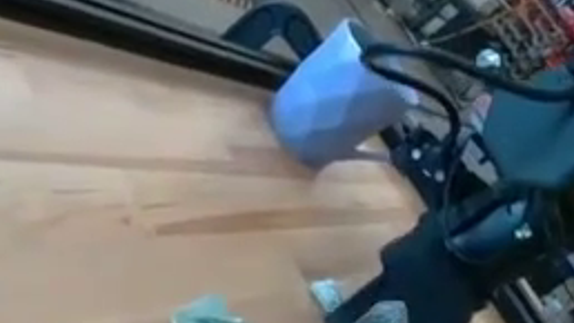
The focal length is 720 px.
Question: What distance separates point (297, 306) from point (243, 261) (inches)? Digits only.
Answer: 1.7

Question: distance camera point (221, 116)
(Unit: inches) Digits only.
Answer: 21.4

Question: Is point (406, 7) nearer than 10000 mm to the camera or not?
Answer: yes

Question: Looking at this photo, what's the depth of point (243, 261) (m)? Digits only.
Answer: 0.434

